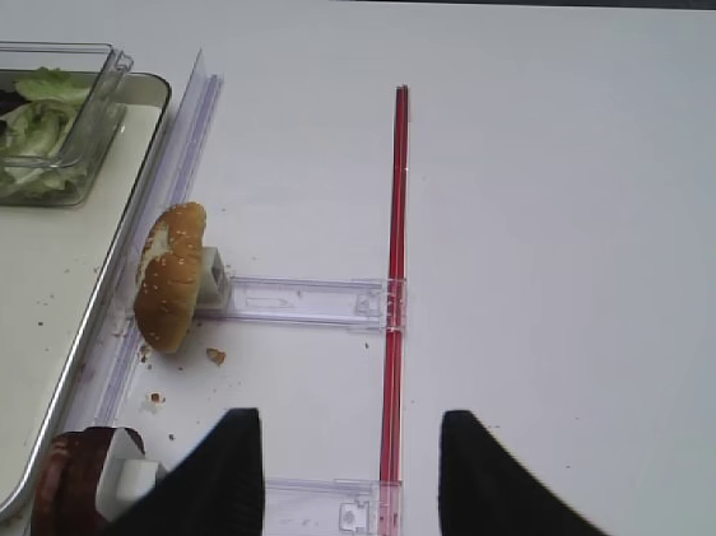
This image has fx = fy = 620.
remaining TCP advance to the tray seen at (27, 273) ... 296 millimetres
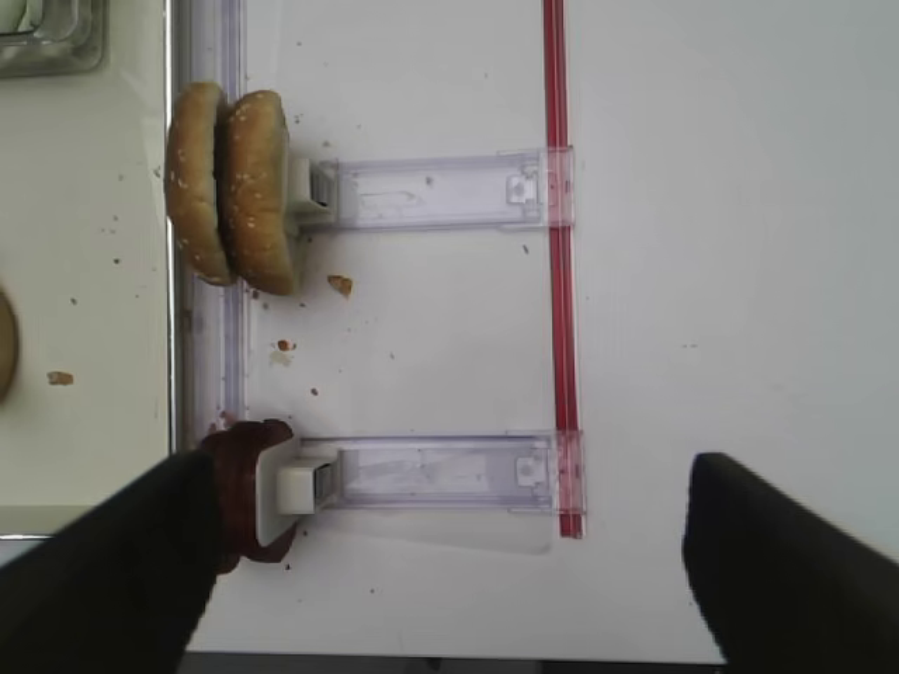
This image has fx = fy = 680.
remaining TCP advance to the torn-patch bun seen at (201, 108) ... 172 millimetres
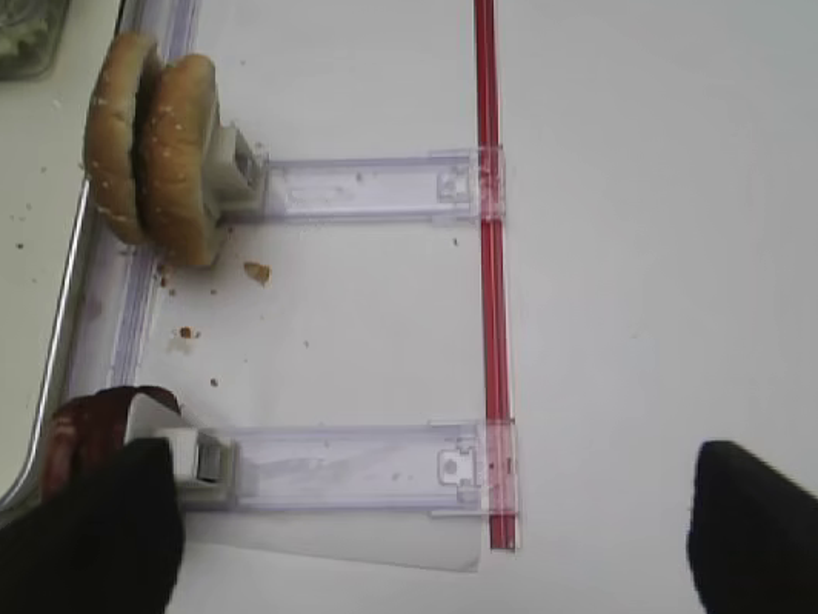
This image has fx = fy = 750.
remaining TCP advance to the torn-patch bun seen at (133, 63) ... 202 millimetres
